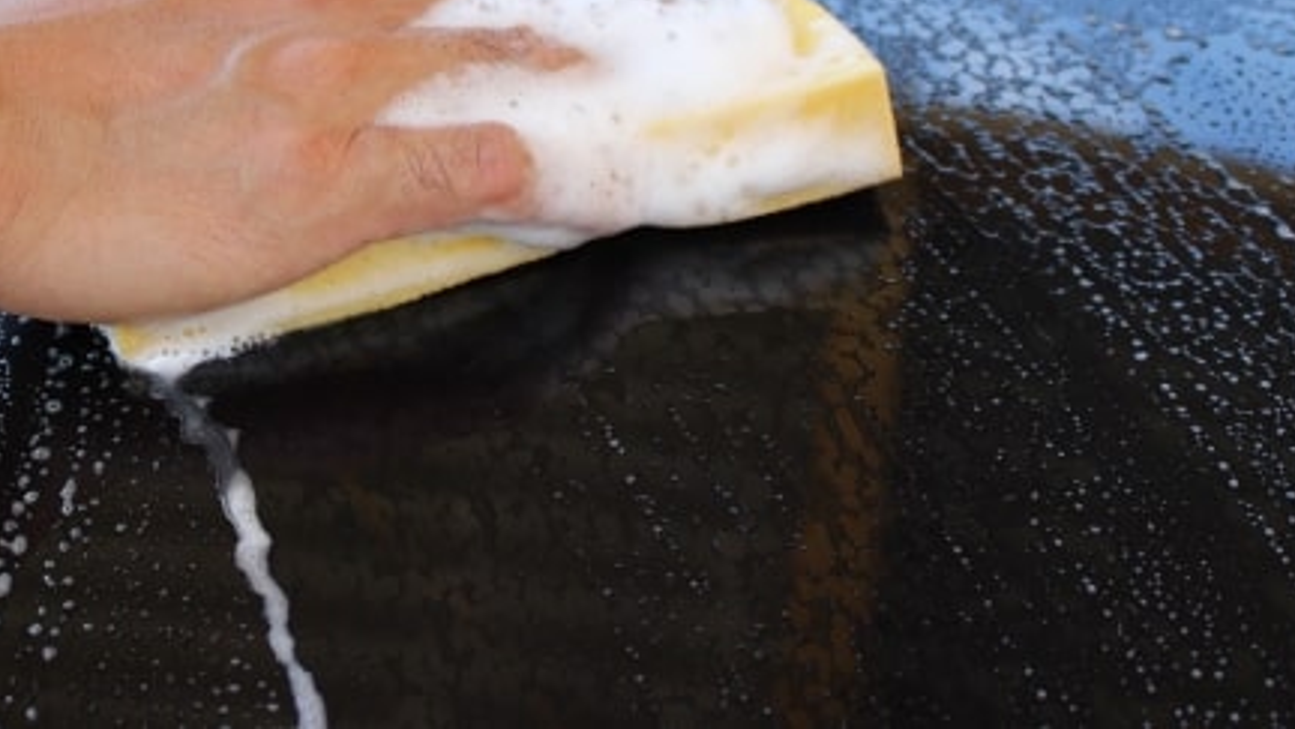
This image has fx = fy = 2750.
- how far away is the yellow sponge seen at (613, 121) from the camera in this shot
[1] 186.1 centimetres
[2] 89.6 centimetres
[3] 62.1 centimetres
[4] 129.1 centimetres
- 3
